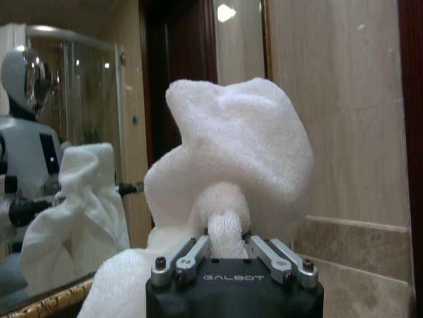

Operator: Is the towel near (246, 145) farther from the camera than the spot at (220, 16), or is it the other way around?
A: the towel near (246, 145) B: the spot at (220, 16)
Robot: B: the spot at (220, 16)
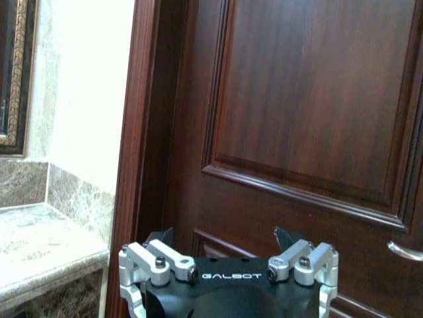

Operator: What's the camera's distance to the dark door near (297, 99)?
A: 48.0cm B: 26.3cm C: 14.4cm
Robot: A: 48.0cm
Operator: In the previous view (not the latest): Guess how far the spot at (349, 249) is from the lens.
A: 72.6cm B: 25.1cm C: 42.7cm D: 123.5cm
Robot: A: 72.6cm
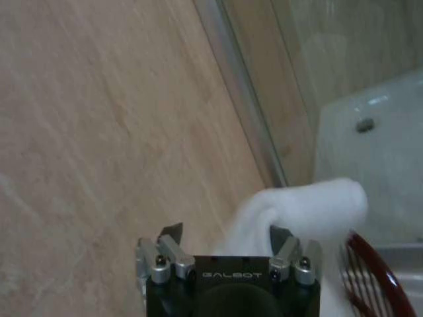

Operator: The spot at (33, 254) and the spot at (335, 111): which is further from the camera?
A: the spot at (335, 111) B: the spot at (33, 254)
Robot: A: the spot at (335, 111)
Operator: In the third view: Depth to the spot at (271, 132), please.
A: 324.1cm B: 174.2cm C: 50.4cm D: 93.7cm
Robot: C: 50.4cm
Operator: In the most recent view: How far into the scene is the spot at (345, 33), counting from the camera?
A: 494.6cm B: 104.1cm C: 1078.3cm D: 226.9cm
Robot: B: 104.1cm
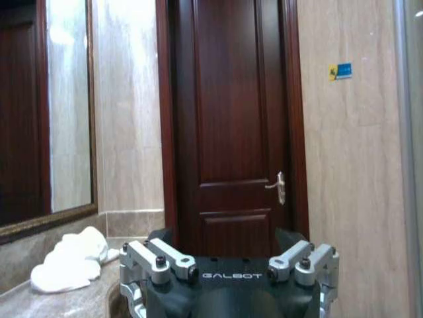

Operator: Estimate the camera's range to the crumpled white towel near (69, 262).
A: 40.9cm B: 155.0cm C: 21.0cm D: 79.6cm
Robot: D: 79.6cm
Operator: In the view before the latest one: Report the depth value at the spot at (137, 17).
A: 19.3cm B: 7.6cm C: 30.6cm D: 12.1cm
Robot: C: 30.6cm
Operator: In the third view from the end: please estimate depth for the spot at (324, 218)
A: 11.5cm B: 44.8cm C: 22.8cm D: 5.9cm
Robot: B: 44.8cm
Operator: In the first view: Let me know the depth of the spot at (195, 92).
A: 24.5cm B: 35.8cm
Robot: A: 24.5cm
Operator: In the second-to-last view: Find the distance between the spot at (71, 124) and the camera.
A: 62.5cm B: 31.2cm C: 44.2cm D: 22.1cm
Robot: D: 22.1cm
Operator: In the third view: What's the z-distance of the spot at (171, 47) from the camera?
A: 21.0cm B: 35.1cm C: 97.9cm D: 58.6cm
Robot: B: 35.1cm
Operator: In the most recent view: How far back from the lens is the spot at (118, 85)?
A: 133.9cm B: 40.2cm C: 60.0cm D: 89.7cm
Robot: A: 133.9cm
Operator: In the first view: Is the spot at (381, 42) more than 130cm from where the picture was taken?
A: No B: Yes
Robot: A: No
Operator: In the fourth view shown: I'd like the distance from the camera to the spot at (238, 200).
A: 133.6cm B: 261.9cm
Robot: A: 133.6cm
